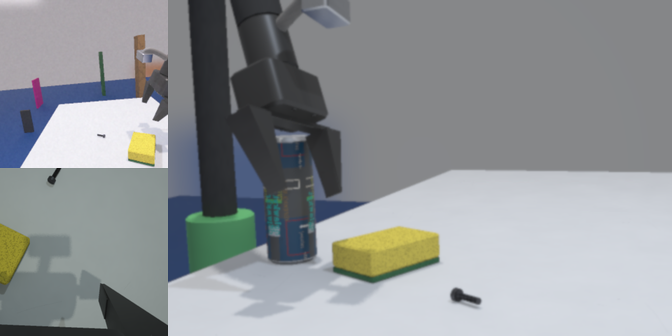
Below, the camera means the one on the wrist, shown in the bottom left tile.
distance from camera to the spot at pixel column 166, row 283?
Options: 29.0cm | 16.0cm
29.0cm
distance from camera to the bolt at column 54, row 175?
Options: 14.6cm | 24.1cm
24.1cm
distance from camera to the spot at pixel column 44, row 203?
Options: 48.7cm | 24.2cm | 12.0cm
24.2cm
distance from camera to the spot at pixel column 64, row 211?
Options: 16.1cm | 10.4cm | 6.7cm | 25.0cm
25.0cm
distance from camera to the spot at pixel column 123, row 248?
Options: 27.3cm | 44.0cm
27.3cm
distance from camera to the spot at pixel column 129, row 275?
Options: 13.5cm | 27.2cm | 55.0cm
27.2cm
